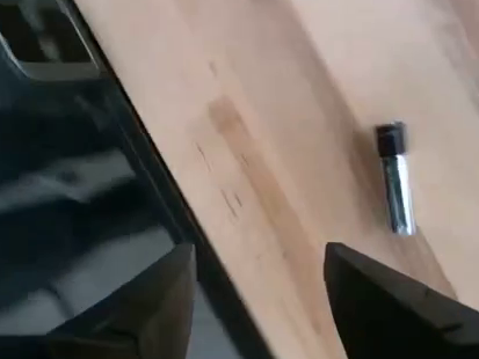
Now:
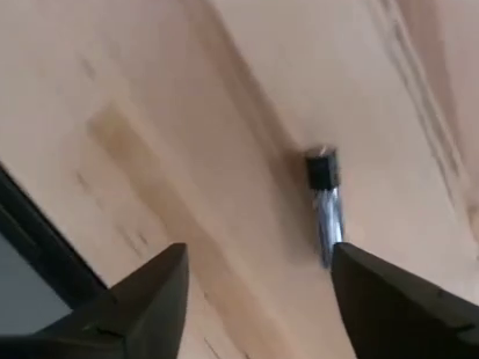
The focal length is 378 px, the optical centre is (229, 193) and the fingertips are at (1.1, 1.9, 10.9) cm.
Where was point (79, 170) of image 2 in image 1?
[198, 142]
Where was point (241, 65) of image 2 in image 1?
[321, 65]
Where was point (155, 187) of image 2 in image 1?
[251, 158]
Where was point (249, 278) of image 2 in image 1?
[322, 241]
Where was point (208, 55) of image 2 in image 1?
[297, 57]
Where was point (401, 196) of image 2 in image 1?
[465, 171]
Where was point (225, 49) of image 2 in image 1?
[310, 56]
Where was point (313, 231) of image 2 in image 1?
[380, 198]
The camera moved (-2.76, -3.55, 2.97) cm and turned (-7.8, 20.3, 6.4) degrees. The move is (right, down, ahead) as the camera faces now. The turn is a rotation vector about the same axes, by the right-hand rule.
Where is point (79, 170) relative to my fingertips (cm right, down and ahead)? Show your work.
Match in image 1: (198, 142)
Lens distortion: small
Corrected for the turn = (198, 142) rotated by (7.8, -20.3, -6.4) degrees = (40, 92)
Shift in y = 92 - 170 = -78 px
Pixels from centre = 92 - 193 = -101 px
Depth = (focal length * move down - pixels from centre * move ahead) / shift = (378 * (-3.55) - (-101) * 2.97) / (-78) = (-1341.9 - (-299.97)) / (-78) = -1041.93 / (-78) = 13.4 cm
Right of the camera = (x - centre x) * depth / focal length = (79 - 229) * 13.4 / 378 = -5.3 cm
Down from the camera = (y - centre y) * depth / focal length = (170 - 193) * 13.4 / 378 = -0.8 cm
Offset = (right, down, depth) - fingertips = (-5.3, -0.8, 13.4) - (1.1, 1.9, 10.9) = (-6.4, -2.7, 2.5) cm
If I closed now, would that point be between the fingertips? no
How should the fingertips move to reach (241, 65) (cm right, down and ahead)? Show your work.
Match in image 1: (321, 65)
Lens distortion: small
Corrected for the turn = (321, 65) rotated by (7.8, -20.3, -6.4) degrees = (168, 4)
Shift in x = 168 - 241 = -73 px
Pixels from centre = 168 - 229 = -61 px
Depth = (focal length * move right - pixels from centre * move ahead) / shift = (378 * (-2.76) - (-61) * 2.97) / (-73) = (-1043.28 - (-181.17)) / (-73) = -862.11 / (-73) = 11.8 cm
Right of the camera = (x - centre x) * depth / focal length = (241 - 229) * 11.8 / 378 = 0.4 cm
Down from the camera = (y - centre y) * depth / focal length = (65 - 193) * 11.8 / 378 = -4.0 cm
Offset = (right, down, depth) - fingertips = (0.4, -4.0, 11.8) - (1.1, 1.9, 10.9) = (-0.7, -5.9, 0.9) cm
If I closed now, would that point be between the fingertips? no
